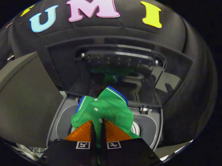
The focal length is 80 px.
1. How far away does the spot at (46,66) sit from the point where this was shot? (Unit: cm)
68.0 cm
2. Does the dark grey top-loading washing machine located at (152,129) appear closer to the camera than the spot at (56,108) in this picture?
Yes
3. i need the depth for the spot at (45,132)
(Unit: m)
0.173 m
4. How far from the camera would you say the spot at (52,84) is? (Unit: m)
0.259 m
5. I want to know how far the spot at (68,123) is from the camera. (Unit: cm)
26.8 cm
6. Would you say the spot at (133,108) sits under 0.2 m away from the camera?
No
